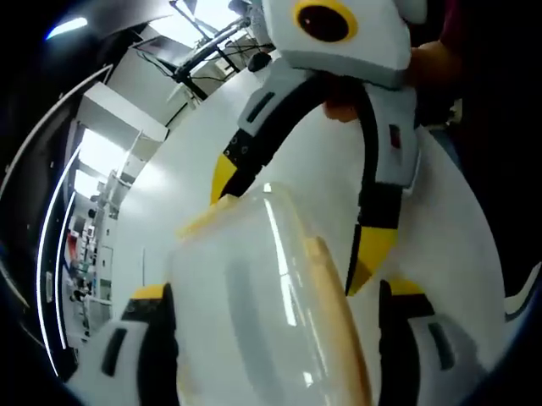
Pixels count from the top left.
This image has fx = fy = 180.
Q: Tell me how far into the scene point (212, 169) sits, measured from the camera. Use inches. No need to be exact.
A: approximately 11 inches
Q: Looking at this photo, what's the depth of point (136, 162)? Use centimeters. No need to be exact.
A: approximately 235 centimeters
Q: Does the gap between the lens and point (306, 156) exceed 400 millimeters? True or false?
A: false
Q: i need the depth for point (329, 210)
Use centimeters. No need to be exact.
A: approximately 16 centimeters
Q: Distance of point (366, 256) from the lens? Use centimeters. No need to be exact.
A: approximately 9 centimeters
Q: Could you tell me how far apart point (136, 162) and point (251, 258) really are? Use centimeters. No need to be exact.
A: approximately 328 centimeters
